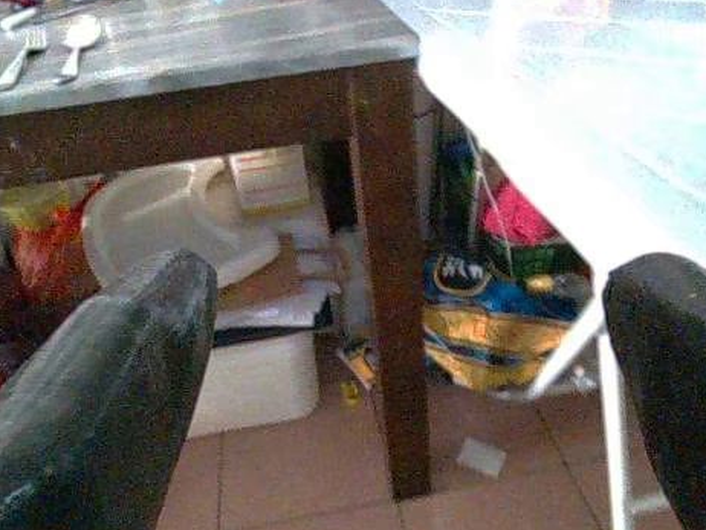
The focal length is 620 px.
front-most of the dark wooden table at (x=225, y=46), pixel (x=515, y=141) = pixel (x=515, y=141)
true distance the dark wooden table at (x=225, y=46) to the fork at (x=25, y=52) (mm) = 216
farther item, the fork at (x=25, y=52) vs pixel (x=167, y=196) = pixel (x=167, y=196)
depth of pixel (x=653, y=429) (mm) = 88
